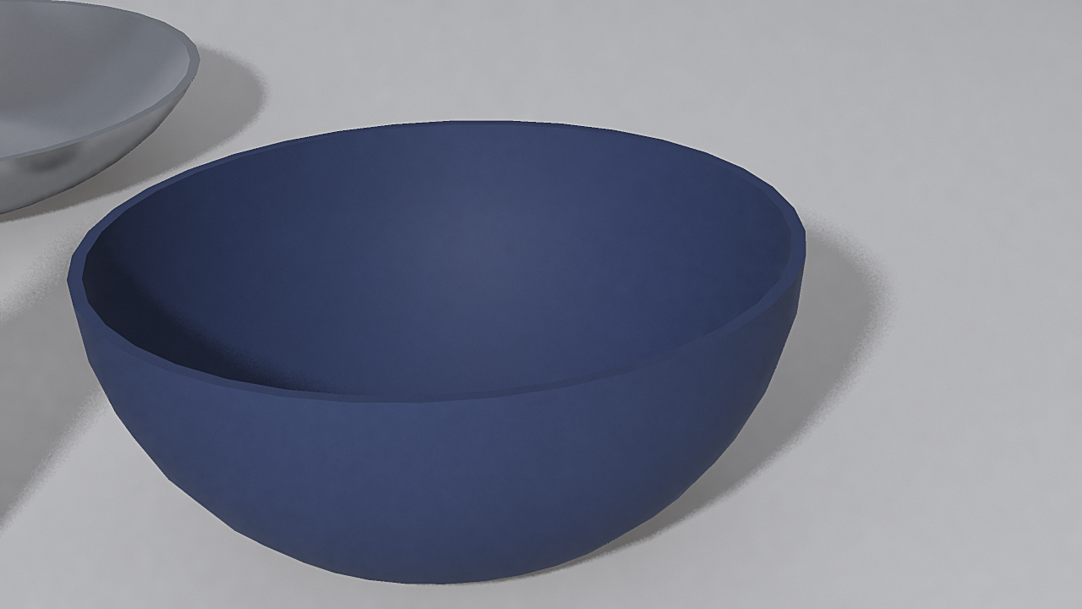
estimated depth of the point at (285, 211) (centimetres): 58.6
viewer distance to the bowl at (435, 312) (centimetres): 59.3
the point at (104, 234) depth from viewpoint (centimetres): 53.9
